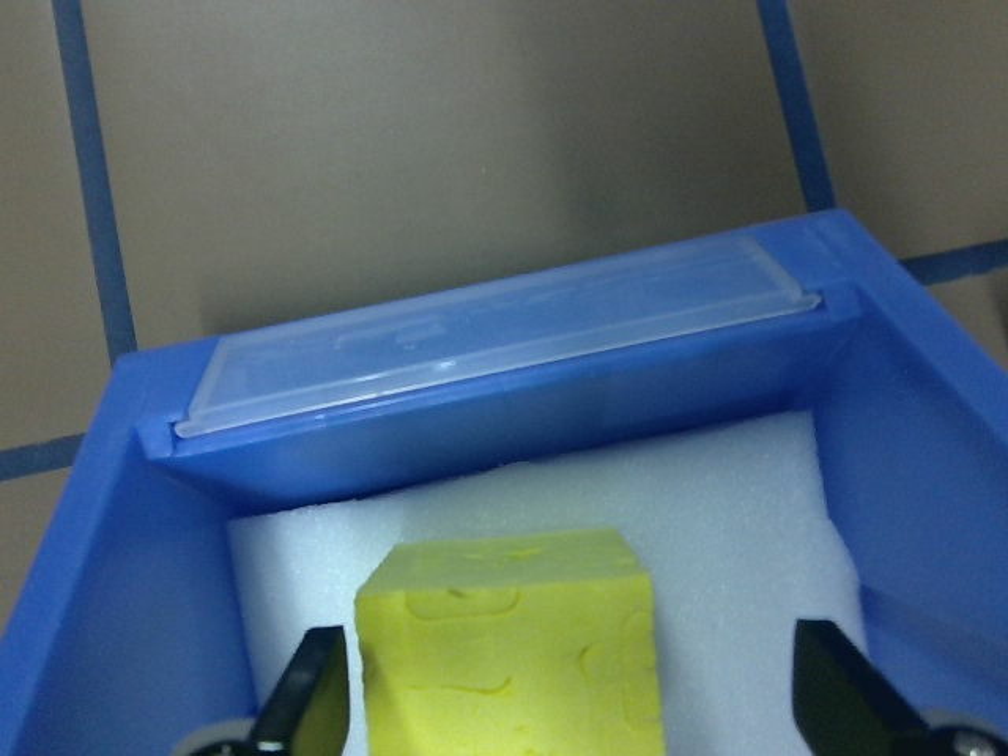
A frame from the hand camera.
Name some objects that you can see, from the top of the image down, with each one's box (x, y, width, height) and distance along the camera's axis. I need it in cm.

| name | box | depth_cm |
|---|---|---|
| blue plastic bin | [0, 211, 1008, 543] | 15.3 |
| white foam sheet | [230, 413, 635, 343] | 20.5 |
| yellow-green cube | [356, 529, 309, 227] | 14.4 |

